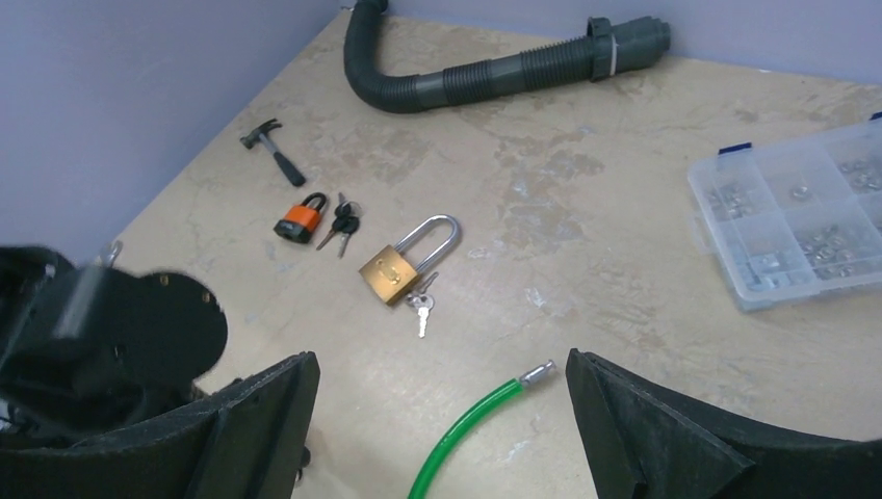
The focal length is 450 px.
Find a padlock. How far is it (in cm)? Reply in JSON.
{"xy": [390, 274], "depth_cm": 46.9}
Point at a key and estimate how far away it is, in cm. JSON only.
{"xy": [354, 222], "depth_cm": 53.7}
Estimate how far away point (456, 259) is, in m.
0.474
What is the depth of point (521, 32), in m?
0.637
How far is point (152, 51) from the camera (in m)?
0.654
